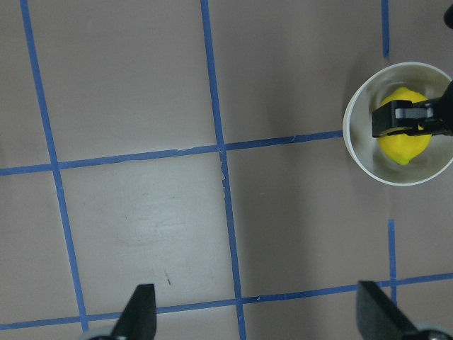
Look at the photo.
1. What advance is still needed to bring the fingertips level with the lemon at column 401, row 148 (centimetres)? Format: JSON
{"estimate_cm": 26.6}
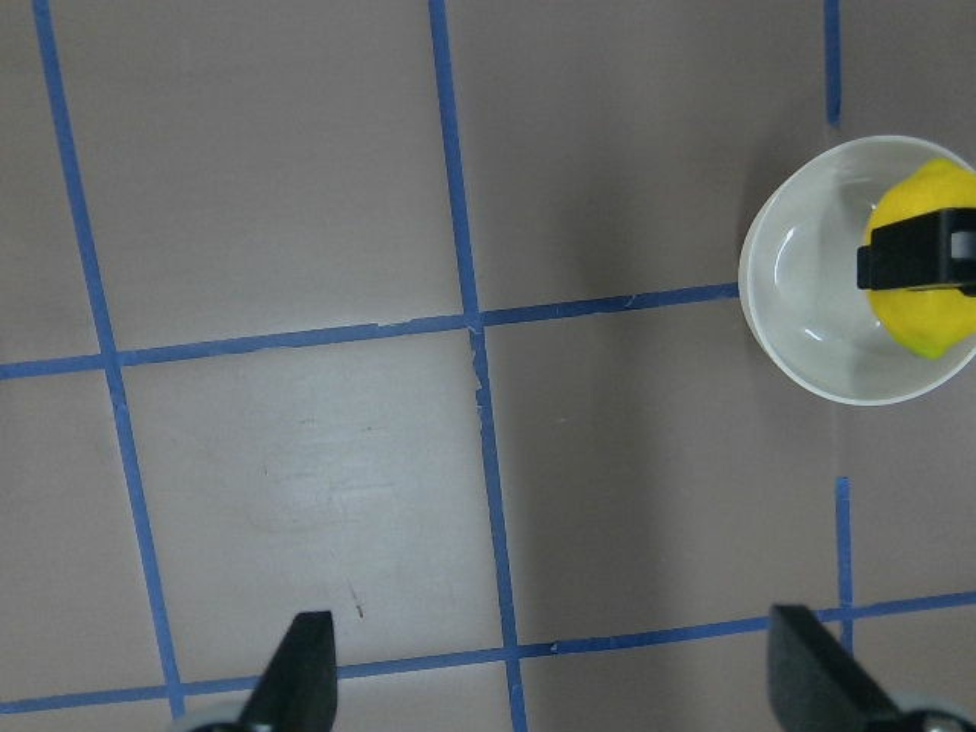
2. What advance is still needed to bring the fingertips level with the lemon at column 926, row 321 (centimetres)? Format: JSON
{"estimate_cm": 18.6}
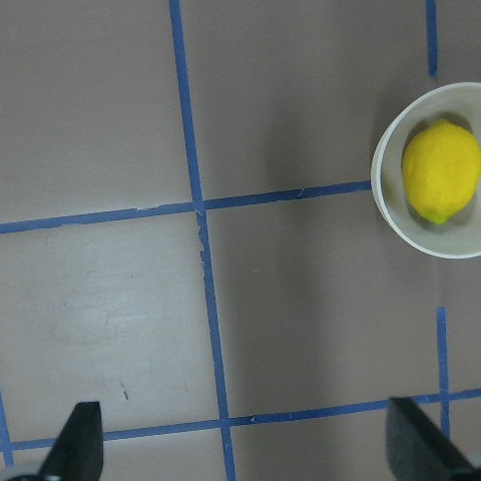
3. What advance is still needed to bring the fingertips level with the lemon at column 441, row 159 (centimetres)? Format: JSON
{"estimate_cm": 26.3}
